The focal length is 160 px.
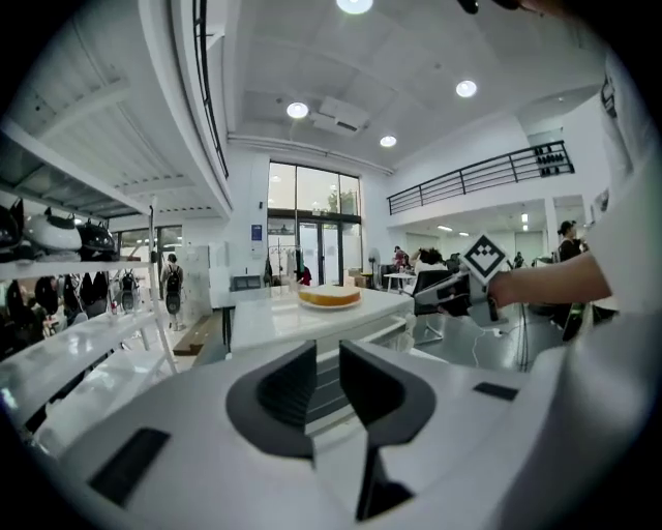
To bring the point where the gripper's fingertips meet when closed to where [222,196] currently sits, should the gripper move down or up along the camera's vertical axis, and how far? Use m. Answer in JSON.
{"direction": "up", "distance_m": 1.510}

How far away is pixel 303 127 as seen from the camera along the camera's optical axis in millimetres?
3849

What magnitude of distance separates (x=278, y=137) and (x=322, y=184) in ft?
7.07

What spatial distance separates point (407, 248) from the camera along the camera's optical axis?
640.1cm

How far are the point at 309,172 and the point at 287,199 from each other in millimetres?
1342

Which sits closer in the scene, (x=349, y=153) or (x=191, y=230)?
(x=191, y=230)

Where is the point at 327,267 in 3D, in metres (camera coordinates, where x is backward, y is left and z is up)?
(-5.313, 0.041, -0.077)

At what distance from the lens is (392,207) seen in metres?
5.84

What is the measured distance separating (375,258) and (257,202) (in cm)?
426.5

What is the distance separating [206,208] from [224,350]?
357.3 cm

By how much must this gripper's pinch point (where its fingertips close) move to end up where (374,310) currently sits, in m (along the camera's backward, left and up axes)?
(-0.208, -0.091, -0.042)

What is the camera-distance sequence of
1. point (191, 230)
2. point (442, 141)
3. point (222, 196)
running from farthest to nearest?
point (442, 141)
point (191, 230)
point (222, 196)

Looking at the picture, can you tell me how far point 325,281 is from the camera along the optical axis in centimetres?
528.8

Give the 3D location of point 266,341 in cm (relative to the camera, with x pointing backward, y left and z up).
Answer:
(-20.6, 9.1, -11.1)

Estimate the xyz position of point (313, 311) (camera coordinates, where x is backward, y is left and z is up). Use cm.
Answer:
(-31.1, 3.0, -9.4)

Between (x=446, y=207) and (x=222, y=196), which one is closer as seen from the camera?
(x=222, y=196)

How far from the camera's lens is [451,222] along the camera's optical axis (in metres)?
4.56

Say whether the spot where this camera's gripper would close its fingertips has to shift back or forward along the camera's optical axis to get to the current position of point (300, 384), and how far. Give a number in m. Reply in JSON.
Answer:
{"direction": "back", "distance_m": 0.050}

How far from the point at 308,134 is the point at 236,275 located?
4.84 m

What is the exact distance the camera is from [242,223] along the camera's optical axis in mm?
3872

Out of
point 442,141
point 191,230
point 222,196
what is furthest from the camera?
point 442,141

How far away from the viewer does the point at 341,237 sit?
5.48 m

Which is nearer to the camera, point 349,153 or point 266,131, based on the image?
point 266,131

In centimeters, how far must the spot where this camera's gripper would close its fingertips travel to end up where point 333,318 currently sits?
17.3

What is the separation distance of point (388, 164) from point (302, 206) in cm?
413.7

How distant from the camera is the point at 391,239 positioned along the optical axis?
239.62 inches

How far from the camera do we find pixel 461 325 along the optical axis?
6.311ft
